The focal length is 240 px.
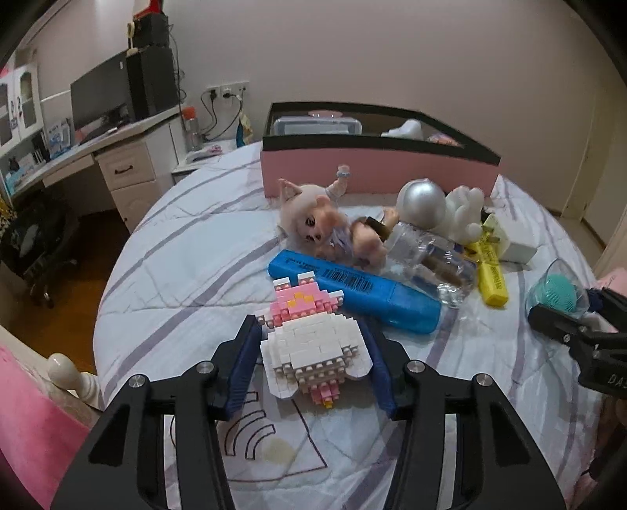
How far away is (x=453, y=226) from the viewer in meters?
0.147

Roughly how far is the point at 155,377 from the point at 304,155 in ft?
0.653

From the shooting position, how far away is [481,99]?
3.479ft

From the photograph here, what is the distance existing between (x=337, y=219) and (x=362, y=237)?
17 mm

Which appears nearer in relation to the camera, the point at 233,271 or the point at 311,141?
the point at 233,271

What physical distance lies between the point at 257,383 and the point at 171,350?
0.167 ft

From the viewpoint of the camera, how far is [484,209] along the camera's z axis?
21.7 cm

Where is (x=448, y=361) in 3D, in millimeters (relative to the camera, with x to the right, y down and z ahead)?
(74, 54, 103)

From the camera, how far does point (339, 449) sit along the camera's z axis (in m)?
0.076

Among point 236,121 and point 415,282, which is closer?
point 415,282

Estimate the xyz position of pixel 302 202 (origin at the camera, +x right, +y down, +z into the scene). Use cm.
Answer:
(-0.3, -3.4, 14.3)

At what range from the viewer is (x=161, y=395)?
6.1 cm

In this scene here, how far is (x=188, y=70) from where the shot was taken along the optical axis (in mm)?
921

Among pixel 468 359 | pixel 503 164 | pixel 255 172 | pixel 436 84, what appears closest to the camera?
pixel 468 359

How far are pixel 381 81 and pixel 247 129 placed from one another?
81.5cm

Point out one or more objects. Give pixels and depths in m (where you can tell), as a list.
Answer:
- blue case [352, 294]: 0.124 m
- monitor [102, 102]
- clear bottle [430, 255]
- doll [317, 228]: 0.139 m

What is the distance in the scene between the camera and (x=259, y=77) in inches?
40.39

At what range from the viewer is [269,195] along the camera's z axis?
0.223 m
